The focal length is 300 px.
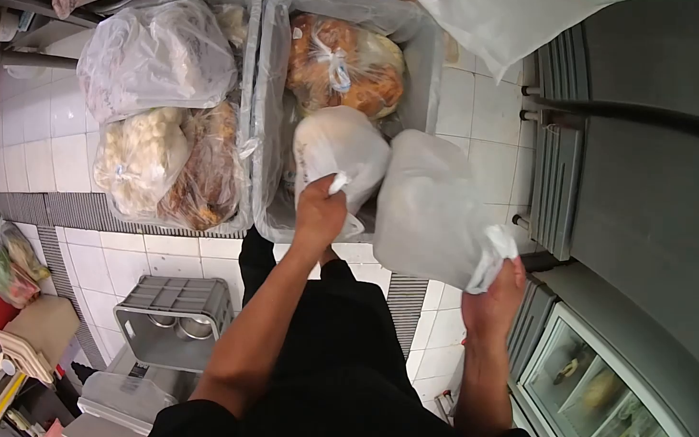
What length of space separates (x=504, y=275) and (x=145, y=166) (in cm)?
60.9

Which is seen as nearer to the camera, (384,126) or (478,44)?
(478,44)

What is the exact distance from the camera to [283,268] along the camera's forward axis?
37.3cm

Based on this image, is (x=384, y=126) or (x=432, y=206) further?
(x=384, y=126)

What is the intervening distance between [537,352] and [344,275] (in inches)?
39.37

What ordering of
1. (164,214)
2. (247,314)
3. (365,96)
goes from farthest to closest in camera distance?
(365,96) > (164,214) > (247,314)

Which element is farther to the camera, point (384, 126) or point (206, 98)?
point (384, 126)

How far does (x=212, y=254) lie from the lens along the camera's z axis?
124.8cm

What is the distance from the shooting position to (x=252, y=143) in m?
0.524

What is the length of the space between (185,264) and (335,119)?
1.136 m

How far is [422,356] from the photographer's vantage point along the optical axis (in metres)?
1.651

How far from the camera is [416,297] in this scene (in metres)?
1.481

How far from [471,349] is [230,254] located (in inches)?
45.78

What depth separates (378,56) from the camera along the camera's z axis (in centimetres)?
58.3

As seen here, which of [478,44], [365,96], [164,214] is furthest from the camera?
[365,96]

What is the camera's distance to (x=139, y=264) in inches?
47.77

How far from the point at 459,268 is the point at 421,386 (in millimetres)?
1887

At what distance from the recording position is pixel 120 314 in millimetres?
999

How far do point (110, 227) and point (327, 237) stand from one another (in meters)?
1.385

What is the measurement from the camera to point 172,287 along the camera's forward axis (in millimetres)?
1164

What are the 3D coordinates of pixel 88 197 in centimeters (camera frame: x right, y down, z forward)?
(-131.5, -9.2, 105.4)

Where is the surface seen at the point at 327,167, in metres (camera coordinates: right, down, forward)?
(-0.035, -0.083, 0.474)

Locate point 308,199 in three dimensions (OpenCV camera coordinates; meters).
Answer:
(-0.055, -0.025, 0.397)
